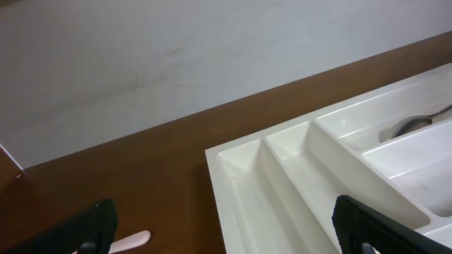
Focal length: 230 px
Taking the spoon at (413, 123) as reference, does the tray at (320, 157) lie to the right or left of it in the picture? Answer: left
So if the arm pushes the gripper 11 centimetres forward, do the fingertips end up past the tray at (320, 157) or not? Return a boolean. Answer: false
